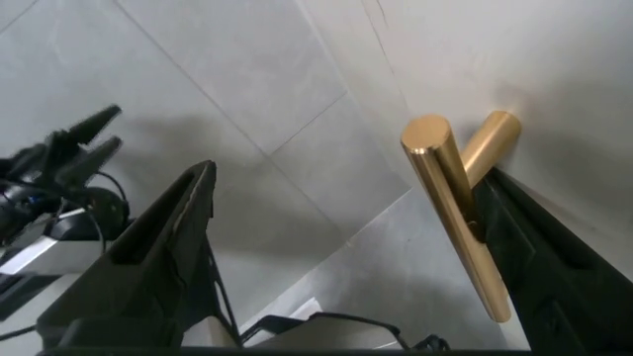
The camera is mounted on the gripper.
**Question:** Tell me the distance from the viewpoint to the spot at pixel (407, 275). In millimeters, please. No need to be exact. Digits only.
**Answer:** 753

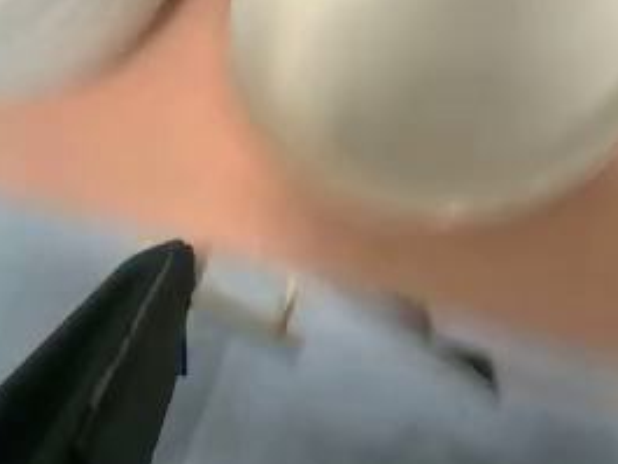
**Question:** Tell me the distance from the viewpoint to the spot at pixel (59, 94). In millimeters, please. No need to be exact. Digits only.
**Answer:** 287

